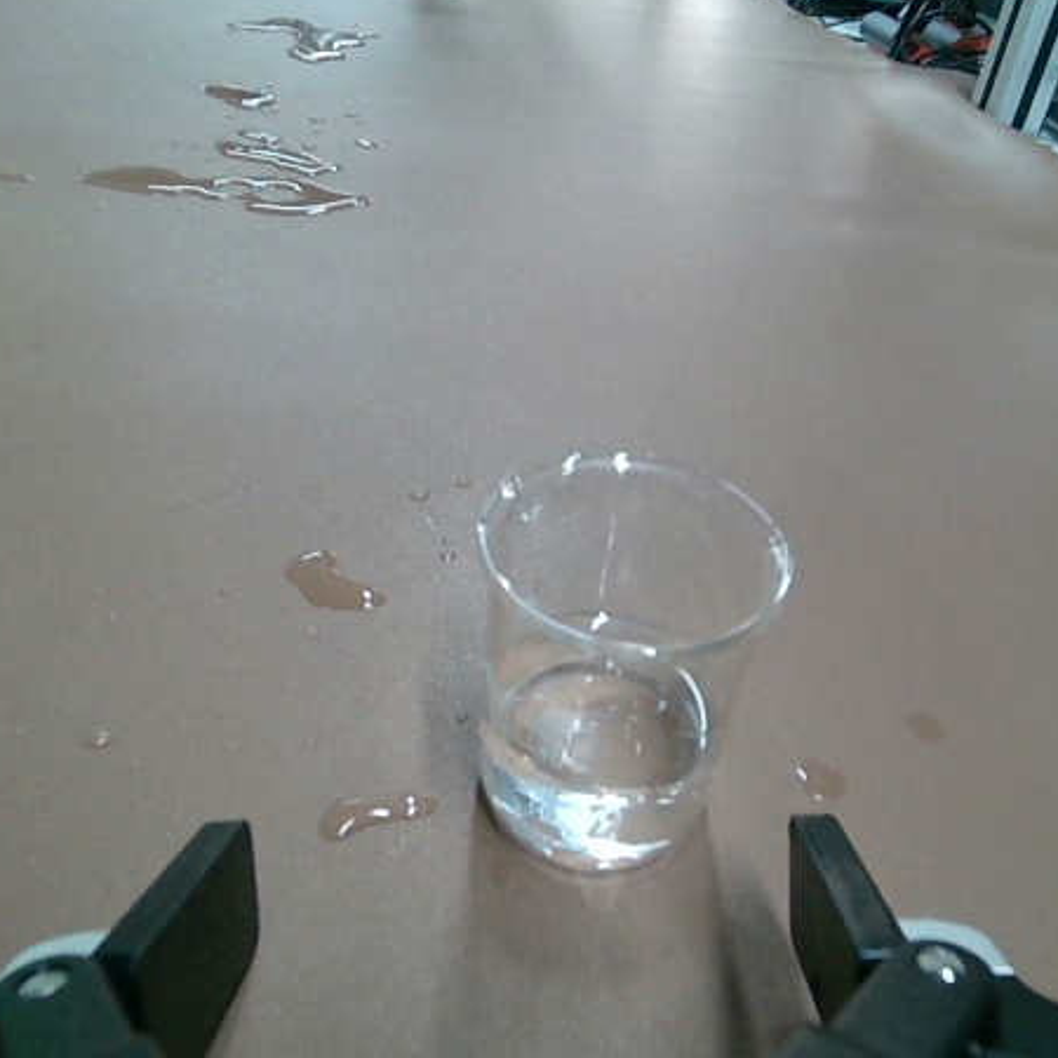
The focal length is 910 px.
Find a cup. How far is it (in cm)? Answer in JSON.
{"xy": [635, 570], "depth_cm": 23.5}
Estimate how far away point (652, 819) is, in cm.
17.5
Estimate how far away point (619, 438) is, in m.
0.283
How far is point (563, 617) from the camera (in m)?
0.219
